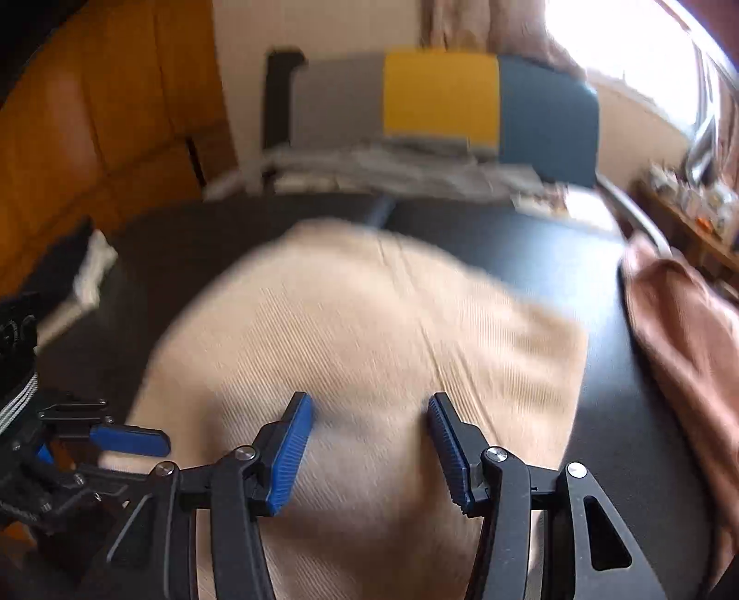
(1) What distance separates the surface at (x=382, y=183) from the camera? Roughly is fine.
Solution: About 27 in from the camera.
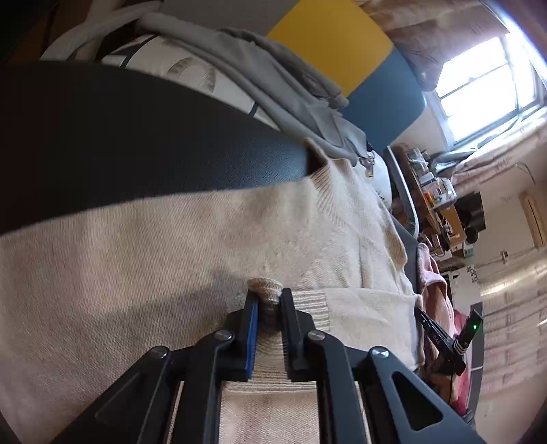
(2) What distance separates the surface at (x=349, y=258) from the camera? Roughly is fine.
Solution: About 8 in from the camera.
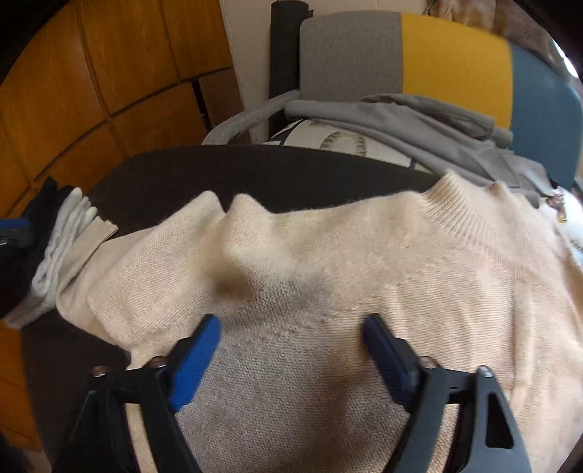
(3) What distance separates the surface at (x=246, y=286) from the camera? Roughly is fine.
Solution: About 5 in from the camera.
